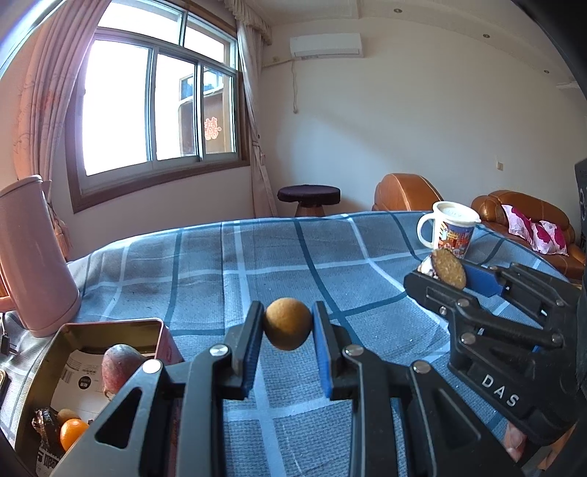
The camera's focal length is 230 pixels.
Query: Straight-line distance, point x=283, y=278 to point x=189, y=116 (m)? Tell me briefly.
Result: Just about 1.8 m.
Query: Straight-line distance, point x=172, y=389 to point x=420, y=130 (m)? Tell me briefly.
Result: Just about 2.6 m.
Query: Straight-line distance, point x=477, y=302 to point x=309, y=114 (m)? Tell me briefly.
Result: Just about 2.6 m.
